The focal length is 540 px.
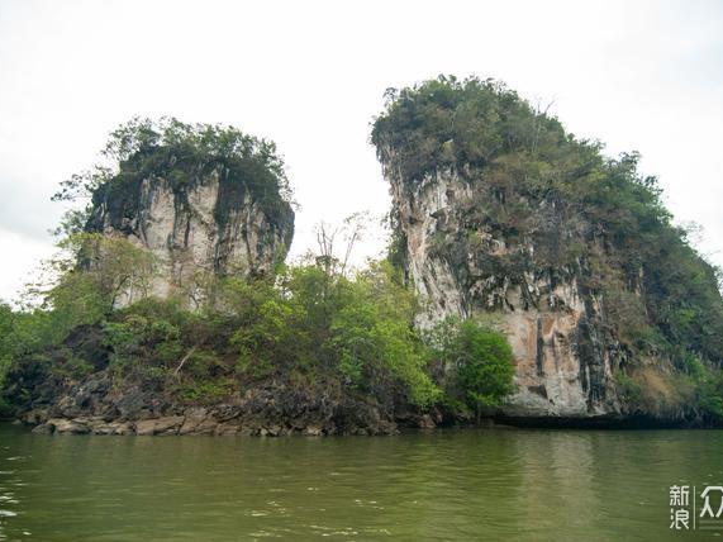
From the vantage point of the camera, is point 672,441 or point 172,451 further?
point 672,441

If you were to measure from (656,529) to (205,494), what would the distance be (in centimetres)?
686

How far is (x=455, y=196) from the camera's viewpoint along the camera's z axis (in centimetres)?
3874

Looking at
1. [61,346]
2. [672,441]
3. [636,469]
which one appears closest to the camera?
[636,469]

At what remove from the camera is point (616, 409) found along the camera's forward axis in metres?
33.9

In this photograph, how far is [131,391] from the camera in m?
24.4

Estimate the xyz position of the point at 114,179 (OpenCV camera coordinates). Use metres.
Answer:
(-19.33, -7.20, 43.01)

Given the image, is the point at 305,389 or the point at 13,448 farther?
the point at 305,389

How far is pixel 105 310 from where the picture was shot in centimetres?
3021

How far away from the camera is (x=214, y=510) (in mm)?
7877

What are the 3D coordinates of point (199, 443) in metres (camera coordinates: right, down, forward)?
(-5.54, 5.91, 18.71)

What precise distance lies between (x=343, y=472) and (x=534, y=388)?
24432 millimetres

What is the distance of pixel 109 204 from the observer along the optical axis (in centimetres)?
4251

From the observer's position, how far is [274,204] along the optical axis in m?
45.4

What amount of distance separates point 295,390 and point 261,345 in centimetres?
348

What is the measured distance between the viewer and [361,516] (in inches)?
305

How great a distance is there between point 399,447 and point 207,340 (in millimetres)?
13801

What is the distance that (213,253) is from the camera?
4321cm

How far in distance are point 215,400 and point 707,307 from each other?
40408 mm

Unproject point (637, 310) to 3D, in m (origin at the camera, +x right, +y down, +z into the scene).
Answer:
(19.62, 2.83, 37.98)

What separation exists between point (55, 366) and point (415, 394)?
703 inches

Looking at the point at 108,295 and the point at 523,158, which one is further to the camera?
the point at 523,158

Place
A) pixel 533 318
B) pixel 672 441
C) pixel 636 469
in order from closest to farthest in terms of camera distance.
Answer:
1. pixel 636 469
2. pixel 672 441
3. pixel 533 318
